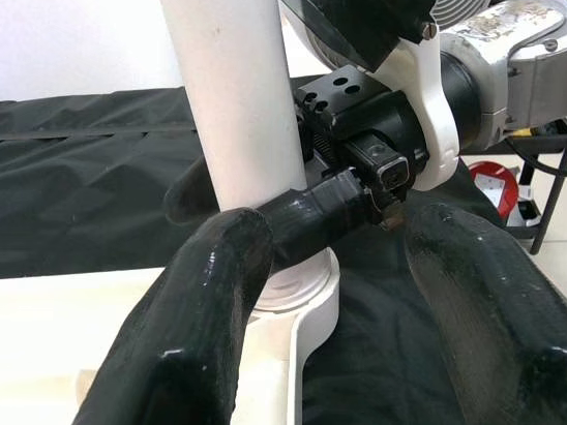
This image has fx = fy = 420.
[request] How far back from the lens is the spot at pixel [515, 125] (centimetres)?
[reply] 18.8 centimeters.
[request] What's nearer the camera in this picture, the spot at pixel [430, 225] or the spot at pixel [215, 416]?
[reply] The spot at pixel [215, 416].
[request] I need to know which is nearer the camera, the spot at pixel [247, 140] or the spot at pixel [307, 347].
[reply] The spot at pixel [247, 140].
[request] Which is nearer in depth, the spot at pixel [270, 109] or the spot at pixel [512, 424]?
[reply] The spot at pixel [512, 424].
